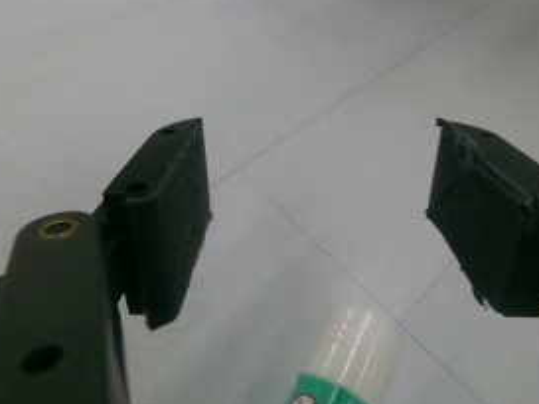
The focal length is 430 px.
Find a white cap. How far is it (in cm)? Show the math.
Pixel: (354, 353)
Edge pixels: (320, 336), (391, 371)
Size in the image = sqrt((391 - 320)**2 + (371 - 336)**2) = 79 px
True size ~ 2.5 cm
Depth = focal length * true size / size in the image = 430 * 2.5 / 79 = 13.6 cm
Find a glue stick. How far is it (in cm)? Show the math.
Pixel: (334, 399)
Edge pixels: (307, 363), (380, 398)
Size in the image = sqrt((380 - 307)**2 + (398 - 363)**2) = 81 px
True size ~ 2.4 cm
Depth = focal length * true size / size in the image = 430 * 2.4 / 81 = 12.7 cm
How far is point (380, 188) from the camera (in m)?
0.195
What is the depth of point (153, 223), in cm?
7.9
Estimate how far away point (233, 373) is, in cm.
14.4
